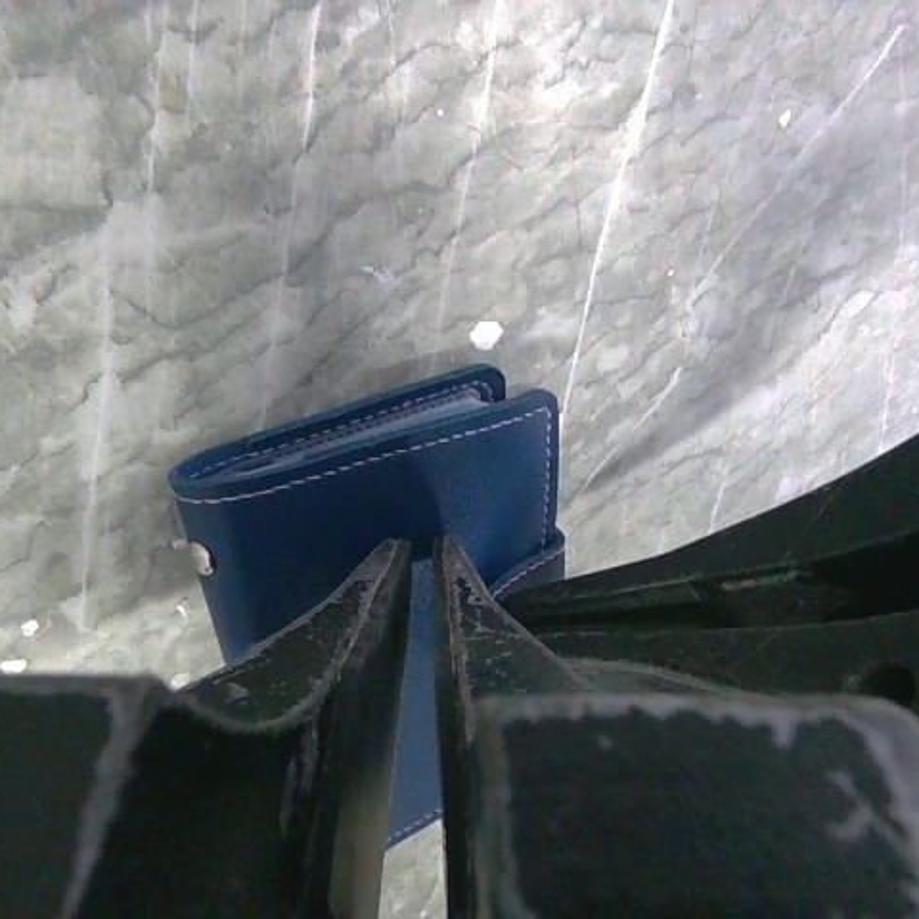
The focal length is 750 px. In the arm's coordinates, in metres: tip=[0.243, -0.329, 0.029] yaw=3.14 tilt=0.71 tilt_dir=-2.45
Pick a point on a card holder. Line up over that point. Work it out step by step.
Card holder: pixel (425, 460)
Going straight down, the gripper lands at: (396, 510)
Offset right in the image ≈ -0.002 m
Offset up in the image ≈ 0.020 m
Image right, in the arm's axes = (cos(yaw), sin(yaw)) = (cos(3.14), sin(3.14)) = (-1.000, 0.002)
Image up, in the arm's axes = (-sin(yaw), cos(yaw)) = (-0.002, -1.000)
Move = offset right × image right + offset up × image up = -0.002 × (-1.000, 0.002) + 0.020 × (-0.002, -1.000) = (0.002, -0.020) m
Target = tip + move = (0.243, -0.329) + (0.002, -0.020) = (0.245, -0.349) m
Length of the move = √(0.002² + (-0.020)²) = 0.02010 m
Lined up before moving (within 0.02 m)? 0.02010 ≥ 0.02, so no
